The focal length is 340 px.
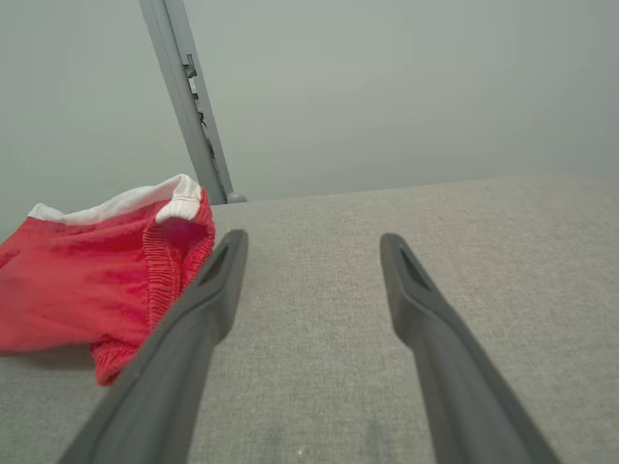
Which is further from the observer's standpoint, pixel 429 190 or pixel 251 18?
pixel 251 18

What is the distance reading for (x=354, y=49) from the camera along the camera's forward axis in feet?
1.693

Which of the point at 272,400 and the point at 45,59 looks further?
the point at 45,59

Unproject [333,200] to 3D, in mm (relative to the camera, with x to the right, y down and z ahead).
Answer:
(24, -34, 357)

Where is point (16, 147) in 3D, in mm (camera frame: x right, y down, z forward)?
(-552, -159, 623)

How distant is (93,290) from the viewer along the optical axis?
200mm

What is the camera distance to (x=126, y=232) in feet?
0.765

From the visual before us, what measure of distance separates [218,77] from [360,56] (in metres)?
0.234

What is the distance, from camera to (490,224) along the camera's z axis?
0.922 ft

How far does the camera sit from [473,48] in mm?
506

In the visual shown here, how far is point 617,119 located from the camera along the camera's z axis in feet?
1.809

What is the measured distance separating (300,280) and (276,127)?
16.32 inches

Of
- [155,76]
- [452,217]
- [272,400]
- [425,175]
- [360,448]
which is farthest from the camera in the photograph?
[425,175]

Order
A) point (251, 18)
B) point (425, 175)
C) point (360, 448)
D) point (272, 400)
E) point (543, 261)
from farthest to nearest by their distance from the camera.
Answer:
point (425, 175)
point (251, 18)
point (543, 261)
point (272, 400)
point (360, 448)

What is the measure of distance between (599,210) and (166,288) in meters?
0.346

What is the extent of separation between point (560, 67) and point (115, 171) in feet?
2.633

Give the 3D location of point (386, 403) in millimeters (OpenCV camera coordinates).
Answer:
(37, 84, 165)

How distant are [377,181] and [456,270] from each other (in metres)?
0.423

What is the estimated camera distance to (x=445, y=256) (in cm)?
25.0

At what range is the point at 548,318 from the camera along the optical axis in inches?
7.64

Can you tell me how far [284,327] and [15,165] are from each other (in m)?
0.730

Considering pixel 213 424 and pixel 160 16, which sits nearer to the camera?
pixel 213 424

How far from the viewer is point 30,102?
577mm
